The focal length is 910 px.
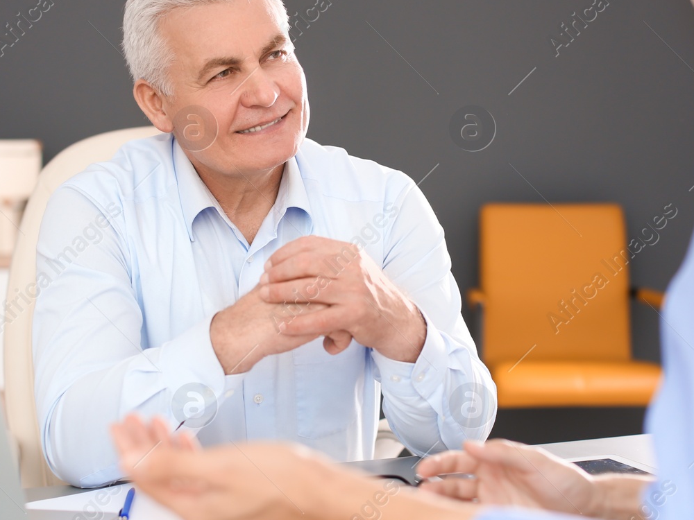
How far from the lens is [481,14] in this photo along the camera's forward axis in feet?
13.5

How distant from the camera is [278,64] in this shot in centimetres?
173

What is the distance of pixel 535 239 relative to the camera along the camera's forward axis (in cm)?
389

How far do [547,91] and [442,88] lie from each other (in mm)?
488

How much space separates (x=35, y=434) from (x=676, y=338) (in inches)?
50.2

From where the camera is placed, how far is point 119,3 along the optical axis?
3.96 m

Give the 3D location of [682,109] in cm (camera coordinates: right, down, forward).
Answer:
(155, -70, 423)

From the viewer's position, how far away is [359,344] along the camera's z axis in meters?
1.66

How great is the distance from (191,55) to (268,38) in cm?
15

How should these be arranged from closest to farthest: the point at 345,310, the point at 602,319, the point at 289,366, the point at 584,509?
1. the point at 584,509
2. the point at 345,310
3. the point at 289,366
4. the point at 602,319

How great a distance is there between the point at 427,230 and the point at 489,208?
7.11 feet

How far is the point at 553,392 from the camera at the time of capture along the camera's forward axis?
125 inches

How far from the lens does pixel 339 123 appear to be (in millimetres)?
4083

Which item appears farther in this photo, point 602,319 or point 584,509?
point 602,319

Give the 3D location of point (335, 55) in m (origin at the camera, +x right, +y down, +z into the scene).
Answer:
(-0.05, -0.91, 4.05)

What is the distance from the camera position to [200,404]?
1362mm

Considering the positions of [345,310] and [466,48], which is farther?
[466,48]

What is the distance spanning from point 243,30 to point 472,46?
2623 millimetres

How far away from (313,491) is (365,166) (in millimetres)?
1268

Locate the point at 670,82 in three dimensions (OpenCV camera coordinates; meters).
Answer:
(1.49, -0.82, 4.21)

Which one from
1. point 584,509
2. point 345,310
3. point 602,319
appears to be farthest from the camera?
point 602,319

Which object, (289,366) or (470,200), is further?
(470,200)

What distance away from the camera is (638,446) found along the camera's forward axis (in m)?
1.45
